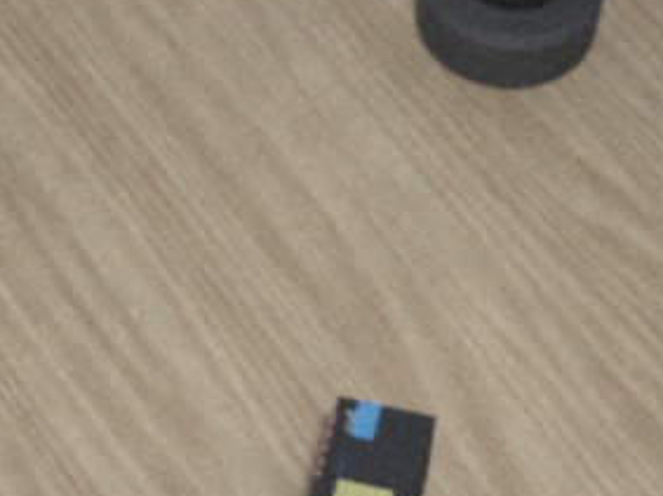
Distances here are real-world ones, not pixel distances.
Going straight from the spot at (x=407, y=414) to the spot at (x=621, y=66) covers 8.9 in.
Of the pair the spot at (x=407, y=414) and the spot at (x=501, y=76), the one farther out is the spot at (x=501, y=76).
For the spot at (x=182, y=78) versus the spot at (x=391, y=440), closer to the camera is the spot at (x=391, y=440).
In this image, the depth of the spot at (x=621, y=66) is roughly 30.1 in.
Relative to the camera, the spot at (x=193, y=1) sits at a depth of 30.7 in.
